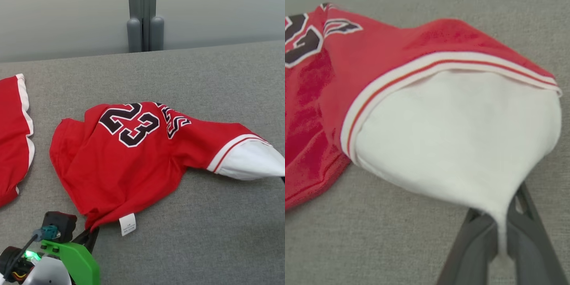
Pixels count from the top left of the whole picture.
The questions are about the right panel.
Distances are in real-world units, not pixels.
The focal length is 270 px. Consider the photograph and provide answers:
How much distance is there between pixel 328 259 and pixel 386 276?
5.0 centimetres

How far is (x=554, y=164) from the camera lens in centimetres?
15.8

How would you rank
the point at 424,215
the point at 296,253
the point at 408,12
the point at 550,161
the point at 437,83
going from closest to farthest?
the point at 437,83 < the point at 550,161 < the point at 424,215 < the point at 296,253 < the point at 408,12

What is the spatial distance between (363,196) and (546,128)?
0.15 m

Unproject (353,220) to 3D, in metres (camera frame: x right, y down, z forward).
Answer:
(-0.052, 0.056, 0.208)

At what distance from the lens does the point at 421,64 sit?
0.14 metres

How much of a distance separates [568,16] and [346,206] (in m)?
0.23

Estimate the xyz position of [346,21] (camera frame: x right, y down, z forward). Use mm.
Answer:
(-58, -90, 224)

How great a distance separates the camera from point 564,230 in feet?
0.46

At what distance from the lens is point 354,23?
22.2 centimetres

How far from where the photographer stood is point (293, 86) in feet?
0.80

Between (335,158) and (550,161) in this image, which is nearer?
(550,161)

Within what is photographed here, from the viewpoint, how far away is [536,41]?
0.679 feet

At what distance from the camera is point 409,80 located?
0.13m

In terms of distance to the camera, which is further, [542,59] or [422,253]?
[542,59]

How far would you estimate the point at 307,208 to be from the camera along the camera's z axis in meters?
0.23

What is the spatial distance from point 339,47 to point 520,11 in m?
0.15
